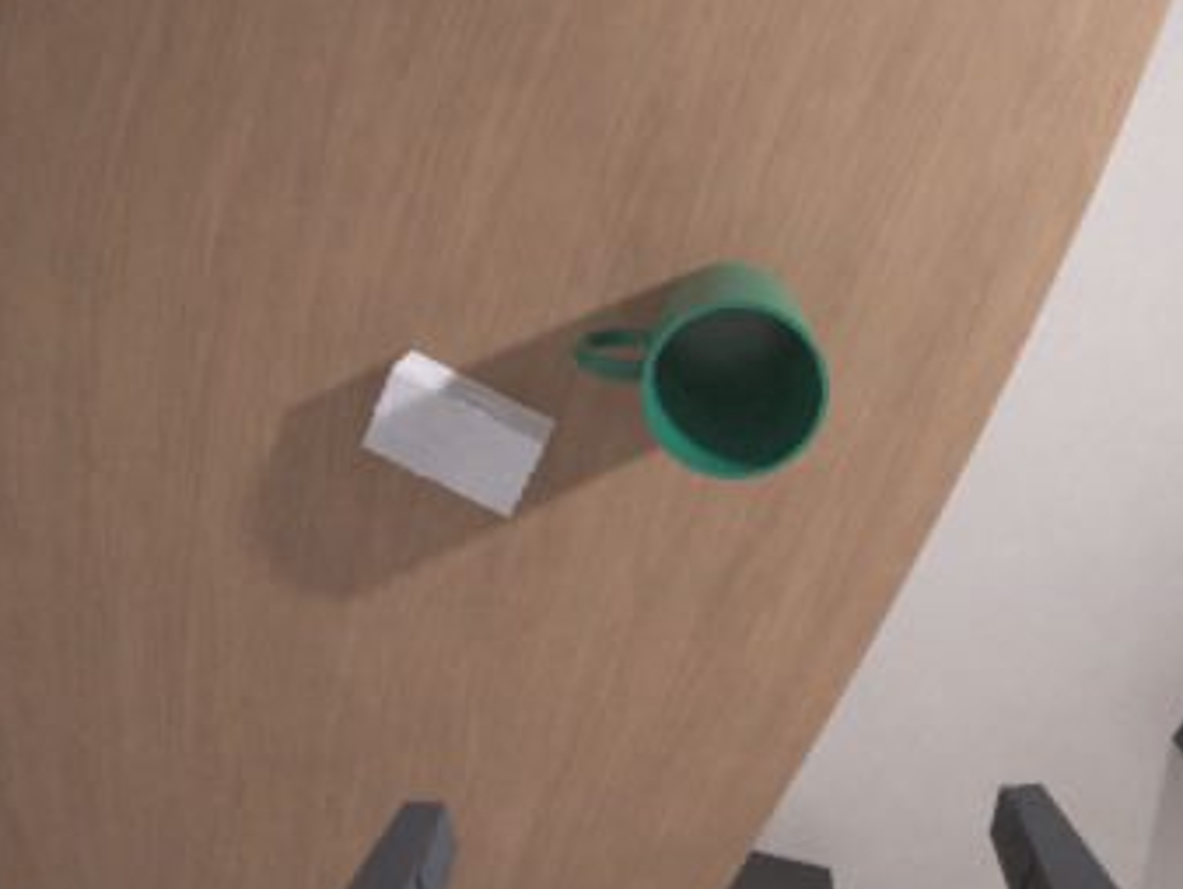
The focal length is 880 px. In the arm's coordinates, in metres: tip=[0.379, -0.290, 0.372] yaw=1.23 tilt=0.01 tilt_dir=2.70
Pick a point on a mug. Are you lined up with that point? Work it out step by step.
Mug: pixel (722, 372)
Spot straight below the gripper: (708, 345)
Offset right in the picture ≈ 0.008 m
Offset up in the picture ≈ -0.015 m
Picture right, in the arm's axes = (cos(yaw), sin(yaw)) = (cos(1.23), sin(1.23)) = (0.334, 0.942)
Picture up, in the arm's axes = (-sin(yaw), cos(yaw)) = (-0.942, 0.334)
Move = offset right * picture right + offset up * picture up = 0.008 * (0.334, 0.942) + (-0.015) * (-0.942, 0.334) = (0.017, 0.003) m
Goal = tip + move = (0.379, -0.290) + (0.017, 0.003) = (0.396, -0.287) m
Distance to move = sqrt(0.017^2 + 0.003^2) = 0.017 m
Lined up (within 0.02 m)? 0.017 < 0.02, so yes
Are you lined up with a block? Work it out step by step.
Block: pixel (456, 432)
Spot straight below the gripper: (708, 345)
Offset right in the picture ≈ -0.133 m
Offset up in the picture ≈ -0.030 m
Picture right, in the arm's axes = (cos(yaw), sin(yaw)) = (cos(1.23), sin(1.23)) = (0.334, 0.942)
Picture up, in the arm's axes = (-sin(yaw), cos(yaw)) = (-0.942, 0.334)
Move = offset right * picture right + offset up * picture up = -0.133 * (0.334, 0.942) + (-0.030) * (-0.942, 0.334) = (-0.016, -0.135) m
Goal = tip + move = (0.379, -0.290) + (-0.016, -0.135) = (0.363, -0.425) m
Distance to move = sqrt((-0.016)^2 + (-0.135)^2) = 0.136 m
Lined up (within 0.02 m)? 0.136 >= 0.02, so no
